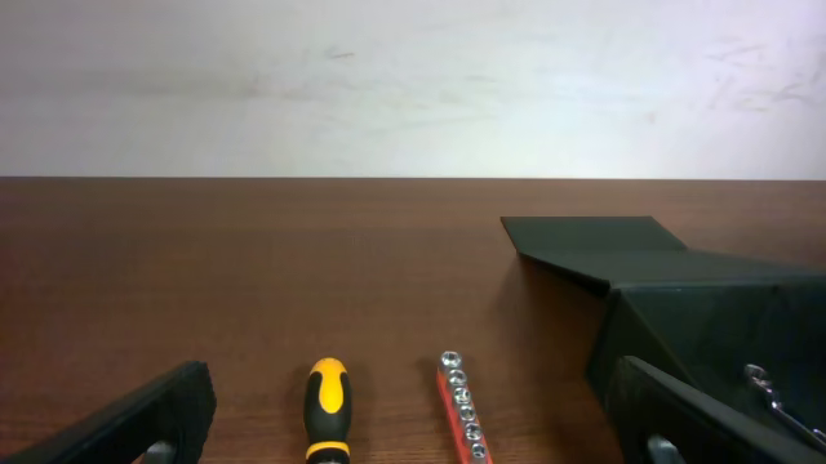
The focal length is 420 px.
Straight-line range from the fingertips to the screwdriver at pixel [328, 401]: 0.177 meters.
